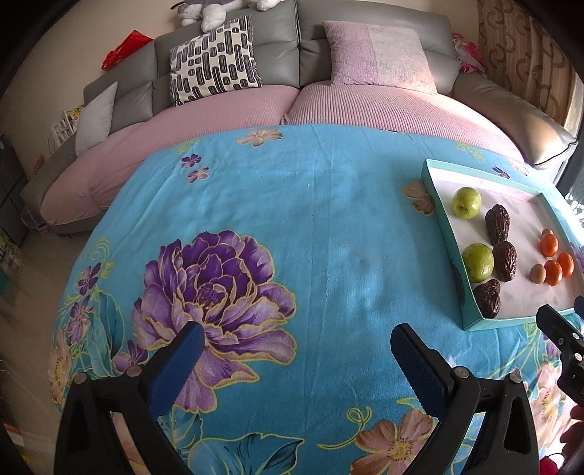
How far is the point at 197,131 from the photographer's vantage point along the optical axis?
0.479m

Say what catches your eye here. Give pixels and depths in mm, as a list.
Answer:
- blue floral cloth (292, 219): 251 mm
- tray (444, 216): 207 mm

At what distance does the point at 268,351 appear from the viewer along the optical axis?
0.558 feet

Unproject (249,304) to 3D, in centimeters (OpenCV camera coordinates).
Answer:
(-4.2, 4.2, 19.5)

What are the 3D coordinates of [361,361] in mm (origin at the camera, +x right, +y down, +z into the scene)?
(51, 81, 157)

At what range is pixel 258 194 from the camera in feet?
0.924

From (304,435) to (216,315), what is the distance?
0.416 feet

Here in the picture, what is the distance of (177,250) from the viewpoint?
0.776ft

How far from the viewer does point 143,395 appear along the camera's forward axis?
0.051 meters

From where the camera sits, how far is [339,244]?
0.224 metres

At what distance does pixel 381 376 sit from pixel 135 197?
16.98 inches

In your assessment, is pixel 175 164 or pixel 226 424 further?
pixel 175 164

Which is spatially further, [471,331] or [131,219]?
[131,219]

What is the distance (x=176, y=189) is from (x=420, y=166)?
0.392 metres

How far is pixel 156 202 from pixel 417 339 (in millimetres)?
366

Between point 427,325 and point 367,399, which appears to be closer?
point 367,399

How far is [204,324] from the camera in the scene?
0.186 m

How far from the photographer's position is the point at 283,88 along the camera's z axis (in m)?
0.709
